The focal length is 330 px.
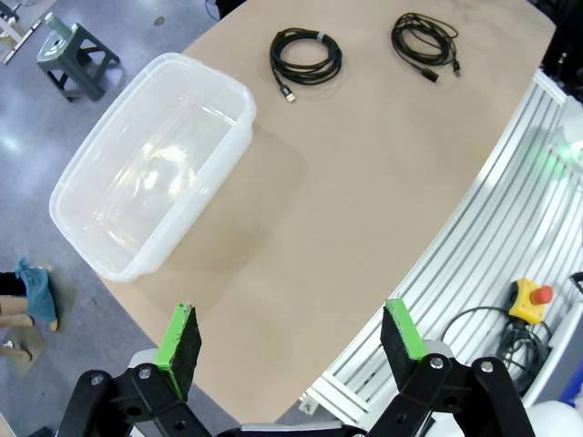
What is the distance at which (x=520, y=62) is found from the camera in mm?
545

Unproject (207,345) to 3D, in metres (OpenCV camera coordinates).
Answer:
(-0.129, 0.191, 0.484)

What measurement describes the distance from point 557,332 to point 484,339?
202 mm

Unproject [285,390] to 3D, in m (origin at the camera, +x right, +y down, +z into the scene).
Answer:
(-0.006, 0.254, 0.463)

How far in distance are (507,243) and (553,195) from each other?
0.676 ft

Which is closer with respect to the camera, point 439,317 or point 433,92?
point 433,92

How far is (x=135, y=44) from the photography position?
5.644 feet

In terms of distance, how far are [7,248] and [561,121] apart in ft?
8.80

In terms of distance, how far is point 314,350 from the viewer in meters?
0.47

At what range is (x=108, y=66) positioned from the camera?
1.70 m

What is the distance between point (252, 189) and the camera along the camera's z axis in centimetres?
52.8

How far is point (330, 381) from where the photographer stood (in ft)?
1.97

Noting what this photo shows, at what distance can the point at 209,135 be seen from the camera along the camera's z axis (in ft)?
1.79

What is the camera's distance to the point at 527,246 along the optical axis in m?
0.62

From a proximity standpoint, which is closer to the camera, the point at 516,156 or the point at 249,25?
the point at 249,25

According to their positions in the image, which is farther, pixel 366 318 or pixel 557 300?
pixel 557 300

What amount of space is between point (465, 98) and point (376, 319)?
0.46 metres
